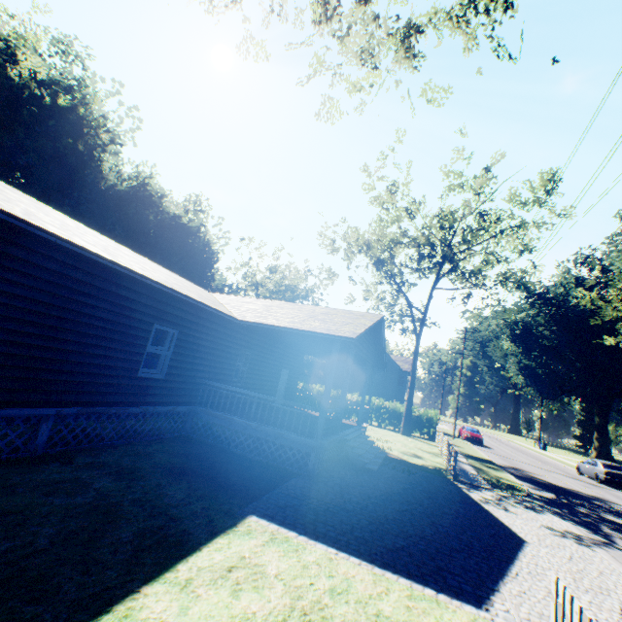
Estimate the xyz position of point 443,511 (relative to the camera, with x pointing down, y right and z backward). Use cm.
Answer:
(597, 395, -926)

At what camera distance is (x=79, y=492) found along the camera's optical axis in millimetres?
5840

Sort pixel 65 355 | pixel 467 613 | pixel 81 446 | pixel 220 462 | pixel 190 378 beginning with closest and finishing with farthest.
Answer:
pixel 467 613, pixel 65 355, pixel 81 446, pixel 220 462, pixel 190 378

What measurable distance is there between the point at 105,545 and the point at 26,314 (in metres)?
4.82

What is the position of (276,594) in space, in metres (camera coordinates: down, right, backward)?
(3.92, -0.48, -4.30)

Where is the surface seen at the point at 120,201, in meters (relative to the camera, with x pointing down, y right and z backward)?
(-13.18, -22.91, -37.50)

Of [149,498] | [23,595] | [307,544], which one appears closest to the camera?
[23,595]

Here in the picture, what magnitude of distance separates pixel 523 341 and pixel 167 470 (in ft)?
216

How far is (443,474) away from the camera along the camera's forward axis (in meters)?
14.4

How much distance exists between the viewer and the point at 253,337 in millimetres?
14938

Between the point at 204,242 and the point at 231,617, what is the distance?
47.8 metres

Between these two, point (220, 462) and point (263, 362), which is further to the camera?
point (263, 362)

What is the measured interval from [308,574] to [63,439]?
7.31 m

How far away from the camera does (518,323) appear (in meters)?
57.3

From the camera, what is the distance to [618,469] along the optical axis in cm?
2311

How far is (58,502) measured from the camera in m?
5.34

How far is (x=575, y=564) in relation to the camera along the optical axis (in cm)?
736

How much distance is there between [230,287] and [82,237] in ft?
146

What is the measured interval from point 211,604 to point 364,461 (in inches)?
355

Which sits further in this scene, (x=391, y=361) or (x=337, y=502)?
(x=391, y=361)

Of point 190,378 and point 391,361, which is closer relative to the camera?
point 190,378

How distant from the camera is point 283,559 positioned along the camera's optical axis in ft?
16.9

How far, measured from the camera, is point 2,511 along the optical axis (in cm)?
478
